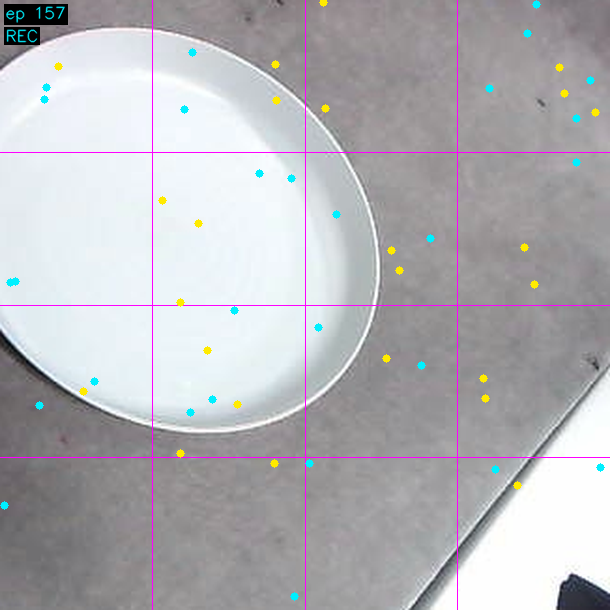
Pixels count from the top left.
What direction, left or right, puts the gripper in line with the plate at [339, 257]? Right.
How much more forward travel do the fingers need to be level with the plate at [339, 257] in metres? Roughly 0.290 m.
